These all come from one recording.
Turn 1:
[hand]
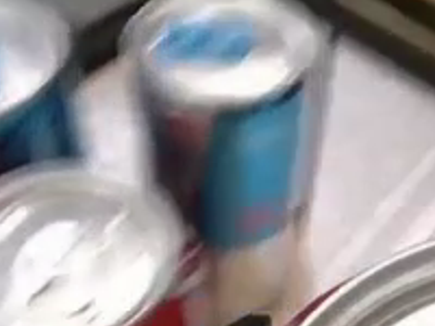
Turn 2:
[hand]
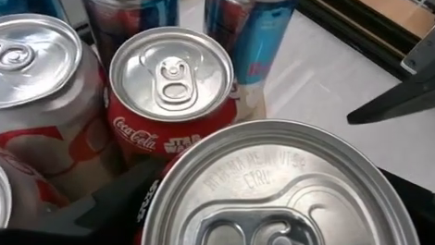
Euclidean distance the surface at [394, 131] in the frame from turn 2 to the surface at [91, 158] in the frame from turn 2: 30.7 centimetres
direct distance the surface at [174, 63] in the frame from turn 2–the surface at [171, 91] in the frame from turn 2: 1.4 centimetres
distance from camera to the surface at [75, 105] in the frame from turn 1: 21.5 centimetres
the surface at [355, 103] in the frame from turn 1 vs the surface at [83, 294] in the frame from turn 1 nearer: The surface at [83, 294] in the frame from turn 1
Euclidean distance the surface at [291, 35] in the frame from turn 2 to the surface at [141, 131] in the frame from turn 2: 31.5 centimetres
